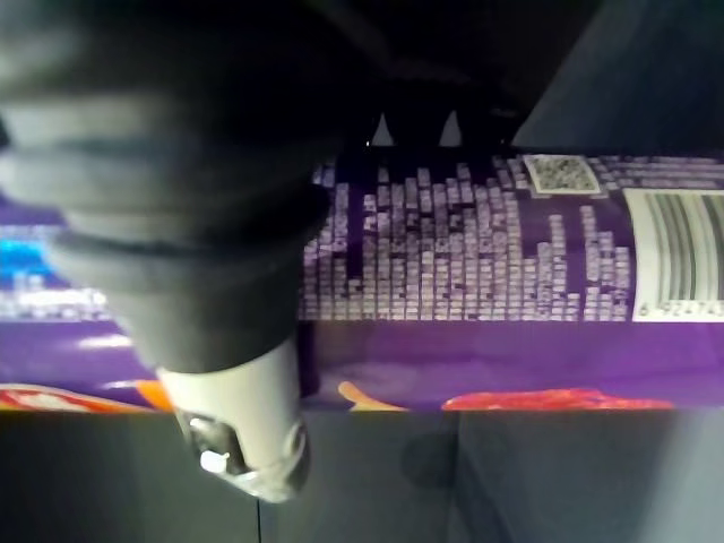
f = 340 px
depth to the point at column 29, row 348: 7.5 centimetres
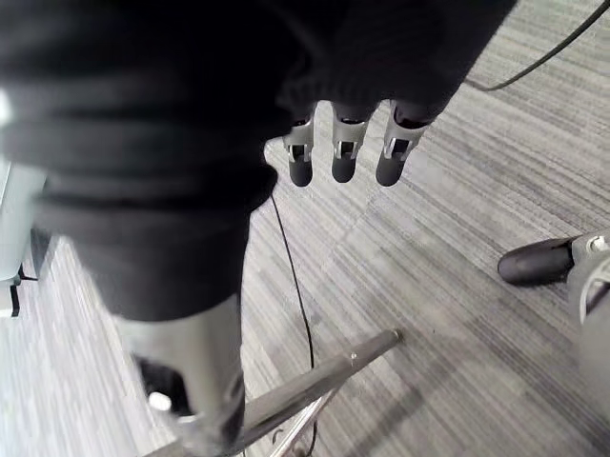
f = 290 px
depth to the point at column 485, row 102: 54.9 centimetres
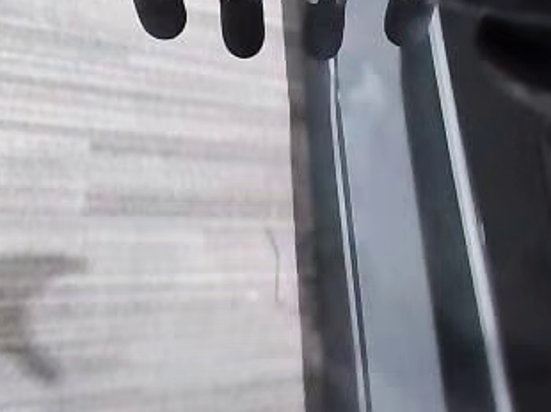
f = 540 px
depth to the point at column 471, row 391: 60.0 centimetres
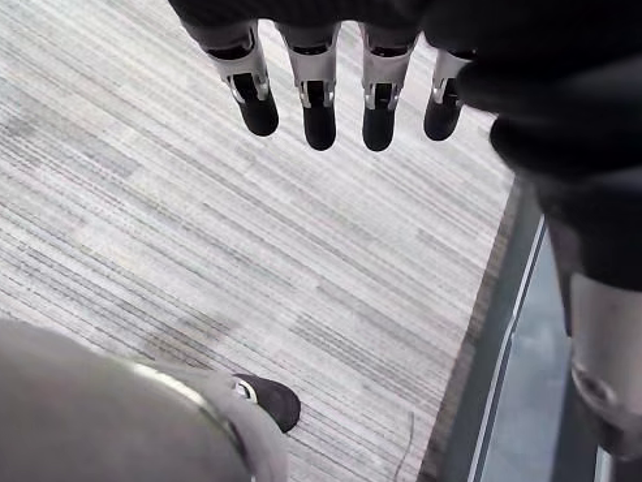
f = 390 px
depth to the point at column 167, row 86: 67.7 centimetres
